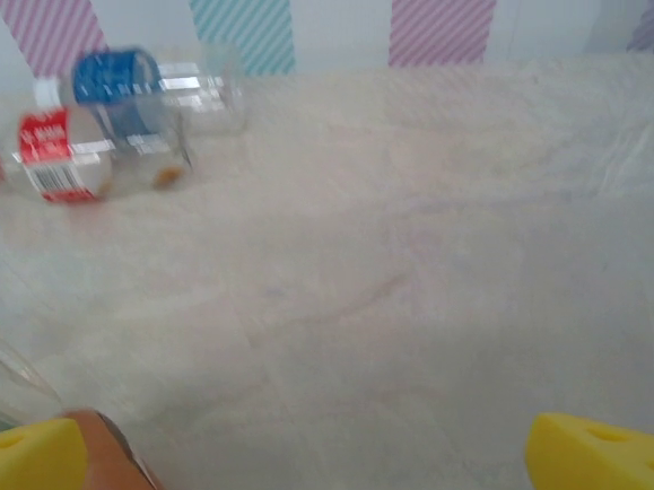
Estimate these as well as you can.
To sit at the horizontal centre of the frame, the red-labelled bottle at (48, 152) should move right.
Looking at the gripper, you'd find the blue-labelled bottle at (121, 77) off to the left in this shot.
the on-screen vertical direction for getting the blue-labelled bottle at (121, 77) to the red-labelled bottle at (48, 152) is down
